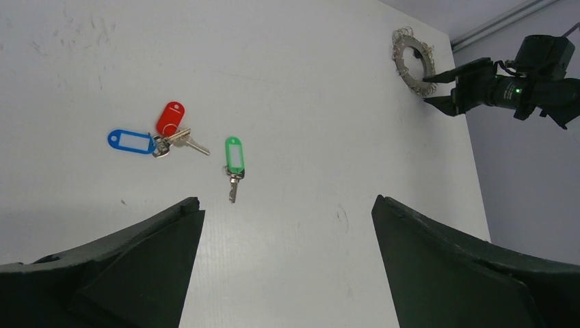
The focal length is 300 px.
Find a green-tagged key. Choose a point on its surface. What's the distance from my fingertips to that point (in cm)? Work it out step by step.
Where the fingertips would meet: pixel (290, 203), depth: about 14.9 cm
Green-tagged key: pixel (234, 152), depth: about 39.3 cm
Ahead = object depth - fingertip depth = 39.3 - 14.9 = 24.4 cm
Right of the fingertips: about -7.6 cm
Down from the fingertips: about -3.8 cm
Distance = sqrt(ahead^2 + right^2 + down^2) = sqrt(24.4^2 + (-7.6)^2 + (-3.8)^2) = 25.8 cm
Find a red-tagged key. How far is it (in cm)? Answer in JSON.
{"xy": [172, 115], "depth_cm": 35.3}
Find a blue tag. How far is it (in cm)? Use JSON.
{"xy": [126, 140], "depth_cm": 32.2}
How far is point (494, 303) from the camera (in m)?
0.064
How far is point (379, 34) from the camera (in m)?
0.646
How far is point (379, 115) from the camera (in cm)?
58.6
